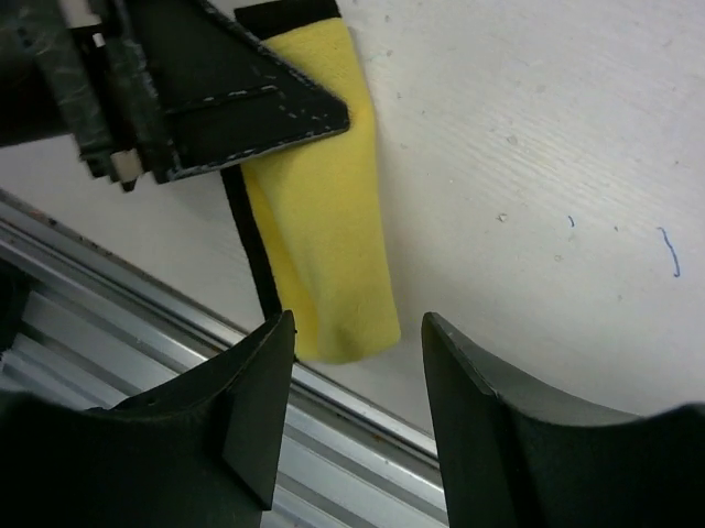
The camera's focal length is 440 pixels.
Give the depth of the metal rail at (x=165, y=330) relative to the camera. I need it in cm. Return JSON.
Answer: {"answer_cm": 24.6}
Report the depth value at the yellow towel at (x=325, y=231). I need it in cm. Return JSON.
Answer: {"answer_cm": 18.7}
If you measured straight from the metal rail at (x=165, y=330) to the yellow towel at (x=325, y=231) with a ruler, what would you get? I need it in cm. Return JSON.
Answer: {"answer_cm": 12.4}
Okay, point (x=312, y=383) versus point (x=539, y=498): which one's closer to the camera? Return JSON.
Answer: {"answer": "point (x=539, y=498)"}
